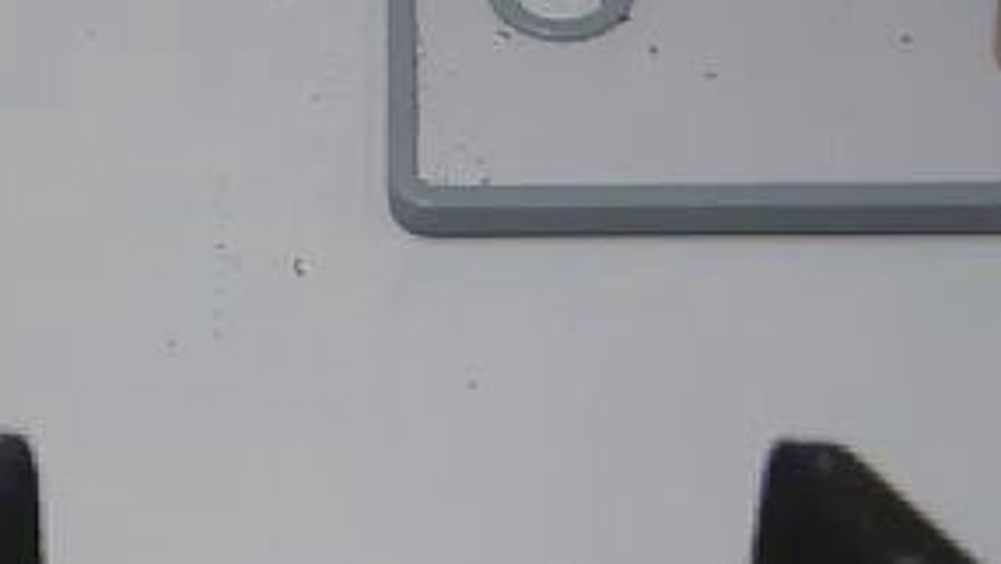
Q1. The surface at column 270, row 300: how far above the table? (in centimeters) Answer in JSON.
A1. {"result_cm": 0.0}

